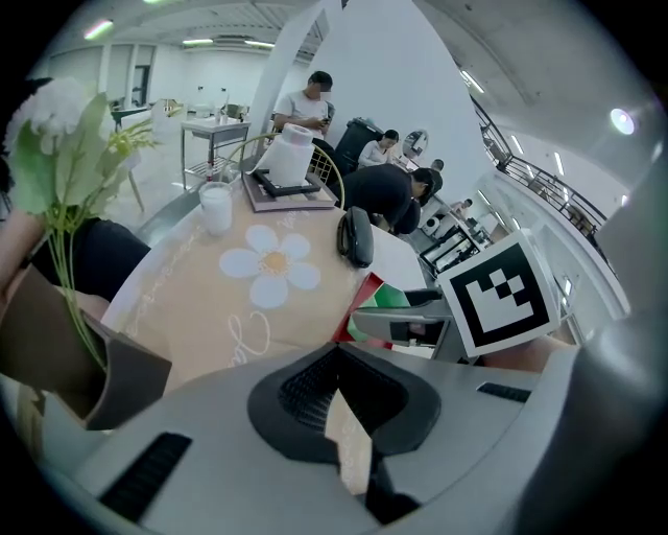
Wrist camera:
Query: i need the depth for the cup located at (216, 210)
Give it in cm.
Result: 20.8
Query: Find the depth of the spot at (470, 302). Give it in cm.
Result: 7.9
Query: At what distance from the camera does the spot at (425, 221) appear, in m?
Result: 2.896
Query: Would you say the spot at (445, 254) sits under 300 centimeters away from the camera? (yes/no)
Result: yes
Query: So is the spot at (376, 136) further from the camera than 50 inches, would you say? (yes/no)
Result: yes
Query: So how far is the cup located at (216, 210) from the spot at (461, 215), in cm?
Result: 398.6
